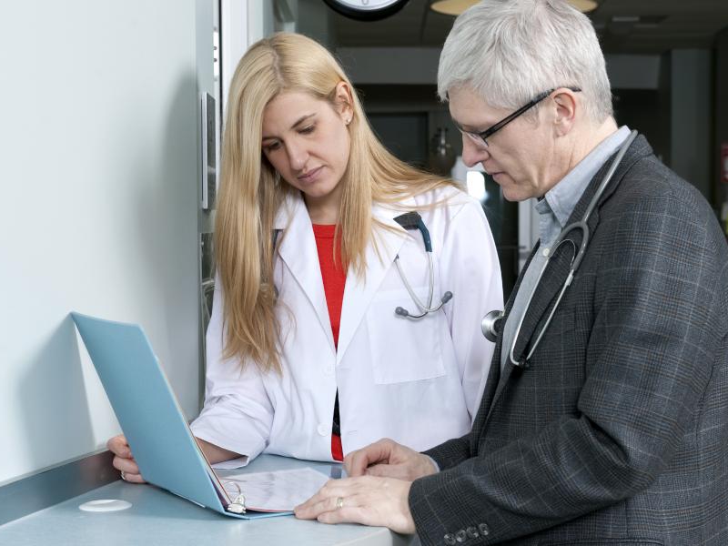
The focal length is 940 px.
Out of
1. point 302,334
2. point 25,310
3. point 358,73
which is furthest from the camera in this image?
point 358,73

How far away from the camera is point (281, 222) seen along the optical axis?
190 centimetres

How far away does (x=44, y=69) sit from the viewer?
1.36 m

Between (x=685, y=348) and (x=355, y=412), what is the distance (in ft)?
2.61

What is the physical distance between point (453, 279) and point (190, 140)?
0.66m

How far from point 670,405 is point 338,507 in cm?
45

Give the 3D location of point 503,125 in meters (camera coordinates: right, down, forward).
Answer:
(0.18, -0.20, 1.24)

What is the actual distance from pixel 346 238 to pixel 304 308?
0.16 m

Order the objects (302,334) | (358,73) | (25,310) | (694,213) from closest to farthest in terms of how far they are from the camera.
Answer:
(694,213) → (25,310) → (302,334) → (358,73)

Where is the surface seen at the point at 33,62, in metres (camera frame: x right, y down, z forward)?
(-0.47, -0.30, 1.33)

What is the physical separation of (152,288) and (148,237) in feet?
0.32

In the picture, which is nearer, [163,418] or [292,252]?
[163,418]

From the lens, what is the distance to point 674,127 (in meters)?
9.04

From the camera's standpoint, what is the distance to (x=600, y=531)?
115cm

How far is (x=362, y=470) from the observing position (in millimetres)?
1478

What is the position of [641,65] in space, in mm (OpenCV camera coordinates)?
(2822, -2118, 9548)

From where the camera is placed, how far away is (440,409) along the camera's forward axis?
1789mm

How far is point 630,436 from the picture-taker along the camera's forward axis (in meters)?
1.07

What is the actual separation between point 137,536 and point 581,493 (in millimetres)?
566

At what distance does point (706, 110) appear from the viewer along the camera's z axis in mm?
9019

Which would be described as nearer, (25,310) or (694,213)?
(694,213)

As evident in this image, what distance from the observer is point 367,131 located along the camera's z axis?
6.18 feet
